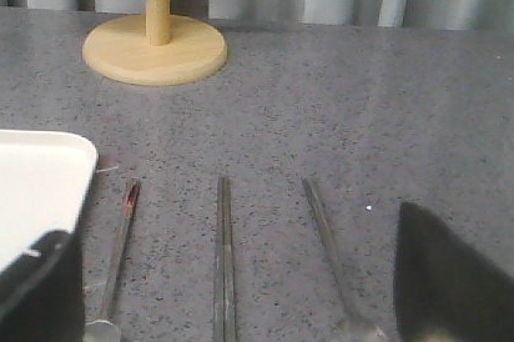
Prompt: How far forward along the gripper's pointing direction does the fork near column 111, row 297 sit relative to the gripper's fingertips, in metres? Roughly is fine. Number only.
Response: 0.20

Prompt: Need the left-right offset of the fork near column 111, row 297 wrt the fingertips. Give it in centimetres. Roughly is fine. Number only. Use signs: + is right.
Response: -8

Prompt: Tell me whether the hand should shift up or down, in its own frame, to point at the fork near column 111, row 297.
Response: down

